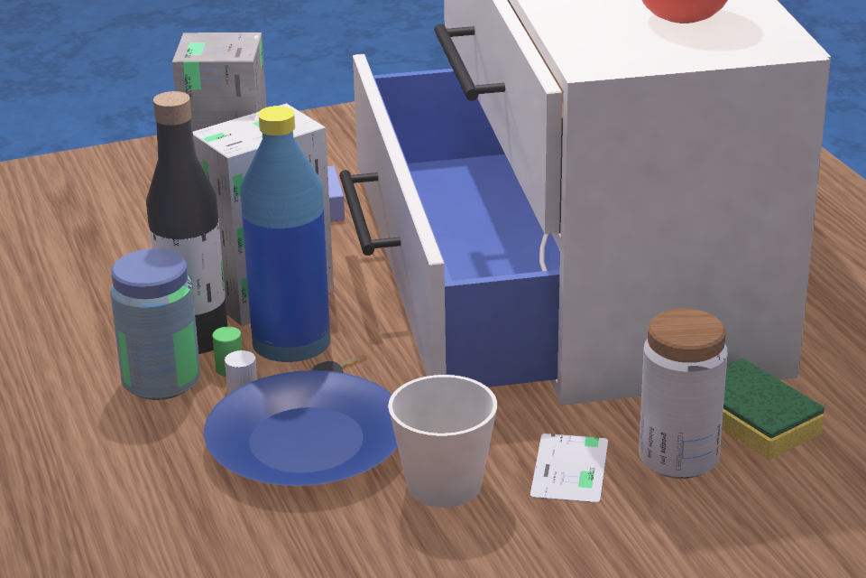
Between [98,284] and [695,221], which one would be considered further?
[98,284]

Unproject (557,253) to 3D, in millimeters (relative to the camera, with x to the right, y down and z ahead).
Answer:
(117, -34, 1699)

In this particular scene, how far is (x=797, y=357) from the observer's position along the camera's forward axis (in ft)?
5.00

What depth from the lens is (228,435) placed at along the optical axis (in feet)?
4.78

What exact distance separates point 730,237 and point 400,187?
0.29 metres

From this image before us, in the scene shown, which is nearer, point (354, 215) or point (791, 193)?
point (791, 193)

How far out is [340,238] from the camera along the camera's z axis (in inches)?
69.43

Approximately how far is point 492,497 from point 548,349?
159 millimetres

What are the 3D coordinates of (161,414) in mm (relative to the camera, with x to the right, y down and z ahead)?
(-226, 105, 1504)

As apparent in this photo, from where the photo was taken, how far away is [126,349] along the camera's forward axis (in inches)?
59.04

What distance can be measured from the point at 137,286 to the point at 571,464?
1.240ft

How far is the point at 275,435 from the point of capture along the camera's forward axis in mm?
1468

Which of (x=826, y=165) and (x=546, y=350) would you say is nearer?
(x=546, y=350)

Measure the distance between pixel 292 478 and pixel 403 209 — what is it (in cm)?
27.6

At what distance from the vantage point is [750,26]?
1.45m

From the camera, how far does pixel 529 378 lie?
1.51 meters

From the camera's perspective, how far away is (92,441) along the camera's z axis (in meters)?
1.47
